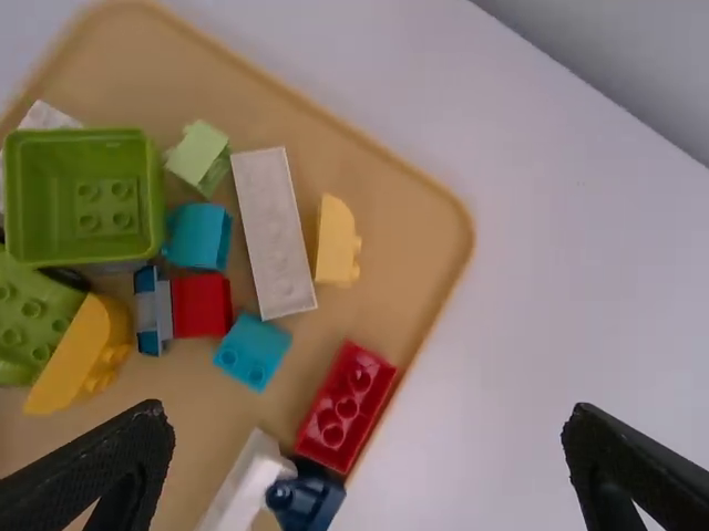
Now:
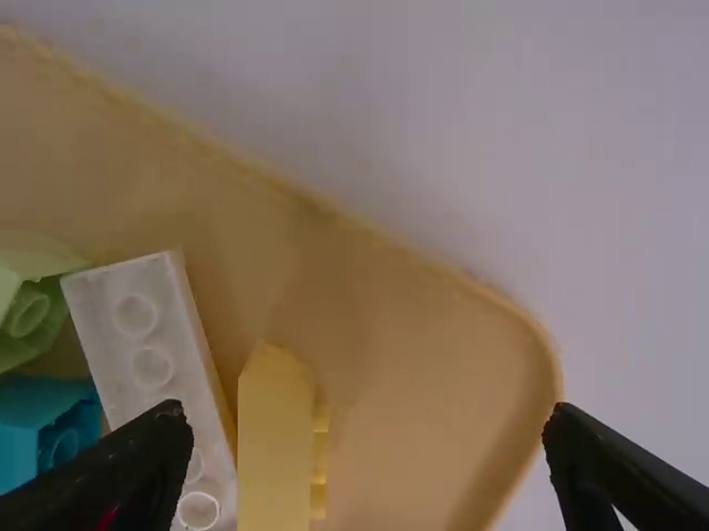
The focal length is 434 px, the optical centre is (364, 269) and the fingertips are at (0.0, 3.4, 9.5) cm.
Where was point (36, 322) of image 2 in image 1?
[217, 171]
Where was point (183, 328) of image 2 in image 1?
[286, 187]
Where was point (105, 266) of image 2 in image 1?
[250, 151]
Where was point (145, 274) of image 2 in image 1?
[270, 158]
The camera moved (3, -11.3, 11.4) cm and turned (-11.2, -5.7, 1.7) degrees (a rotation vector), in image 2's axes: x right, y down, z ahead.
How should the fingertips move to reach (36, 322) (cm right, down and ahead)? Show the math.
In image 1: (217, 171)
Lens distortion: small
Without the rotation = (217, 171) rotated by (11.2, 5.7, -1.7) degrees = (252, 85)
Parallax in y = 85 − 322 = -237 px
Pixels from centre = 85 − 269 = -184 px
Depth = (focal length × move down − pixels from centre × move ahead) / parallax = (434 × (-11.3) − (-184) × 11.4) / (-237) = (-4904.2 − (-2097.6)) / (-237) = -2806.6 / (-237) = 11.8 cm
Right of the camera = (x − centre x) × depth / focal length = (36 − 364) × 11.8 / 434 = -8.9 cm
Down from the camera = (y − centre y) × depth / focal length = (322 − 269) × 11.8 / 434 = 1.4 cm
From the fingertips = (right, down, depth) − fingertips = (-8.9, 1.4, 11.8) − (0.0, 3.4, 9.5) = (-8.9, -2.0, 2.3) cm
Would closing now pinch that exact spot? no
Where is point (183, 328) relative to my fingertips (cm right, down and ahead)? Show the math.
In image 1: (286, 187)
Lens distortion: small
Without the rotation = (286, 187) rotated by (11.2, 5.7, -1.7) degrees = (323, 98)
Parallax in y = 98 − 328 = -230 px
Pixels from centre = 98 − 269 = -171 px
Depth = (focal length × move down − pixels from centre × move ahead) / parallax = (434 × (-11.3) − (-171) × 11.4) / (-230) = (-4904.2 − (-1949.4)) / (-230) = -2954.8 / (-230) = 12.8 cm
Right of the camera = (x − centre x) × depth / focal length = (183 − 364) × 12.8 / 434 = -5.3 cm
Down from the camera = (y − centre y) × depth / focal length = (328 − 269) × 12.8 / 434 = 1.7 cm
From the fingertips = (right, down, depth) − fingertips = (-5.3, 1.7, 12.8) − (0.0, 3.4, 9.5) = (-5.3, -1.7, 3.3) cm
Would closing now pinch that exact spot? no
